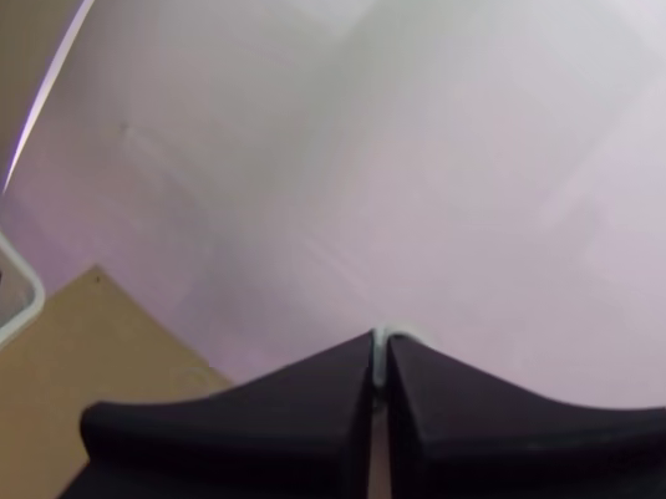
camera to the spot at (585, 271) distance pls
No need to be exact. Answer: about 666 mm
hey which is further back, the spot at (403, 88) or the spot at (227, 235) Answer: the spot at (227, 235)
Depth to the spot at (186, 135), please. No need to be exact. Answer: about 690 mm
